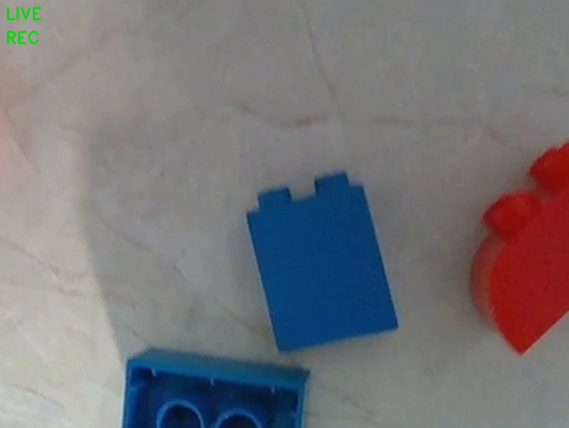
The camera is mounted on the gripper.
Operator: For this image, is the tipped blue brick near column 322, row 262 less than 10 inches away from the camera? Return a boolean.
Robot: true
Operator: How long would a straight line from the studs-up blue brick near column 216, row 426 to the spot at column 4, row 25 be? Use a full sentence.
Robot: Between the studs-up blue brick near column 216, row 426 and the spot at column 4, row 25, the distance is 5.6 inches.
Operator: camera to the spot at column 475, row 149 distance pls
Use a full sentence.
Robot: The range from the camera to the spot at column 475, row 149 is 7.3 inches.
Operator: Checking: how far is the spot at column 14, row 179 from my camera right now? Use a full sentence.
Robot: The distance between the lens and the spot at column 14, row 179 is 8.0 inches.
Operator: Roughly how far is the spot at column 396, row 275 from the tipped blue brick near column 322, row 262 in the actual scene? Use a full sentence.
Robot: In the real scene, the spot at column 396, row 275 and the tipped blue brick near column 322, row 262 are separated by 1.0 inches, point to point.
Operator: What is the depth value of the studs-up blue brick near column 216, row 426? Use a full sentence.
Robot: From where the picture was taken, the studs-up blue brick near column 216, row 426 is about 6.7 inches away.
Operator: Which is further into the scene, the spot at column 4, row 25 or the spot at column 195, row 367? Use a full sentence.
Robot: Comparing the spot at column 195, row 367 and the spot at column 4, row 25, the more distant object is the spot at column 4, row 25.
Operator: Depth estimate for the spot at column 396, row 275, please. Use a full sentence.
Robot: From where the picture was taken, the spot at column 396, row 275 is about 7.4 inches away.
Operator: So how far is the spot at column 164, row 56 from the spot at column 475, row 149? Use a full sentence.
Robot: The distance of the spot at column 164, row 56 from the spot at column 475, row 149 is about 3.6 inches.
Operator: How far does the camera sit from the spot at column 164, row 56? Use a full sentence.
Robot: The spot at column 164, row 56 appears at a camera distance of 7.8 inches.
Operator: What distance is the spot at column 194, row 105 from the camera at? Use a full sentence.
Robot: From the viewpoint of this photo, the spot at column 194, row 105 is 7.7 inches away.
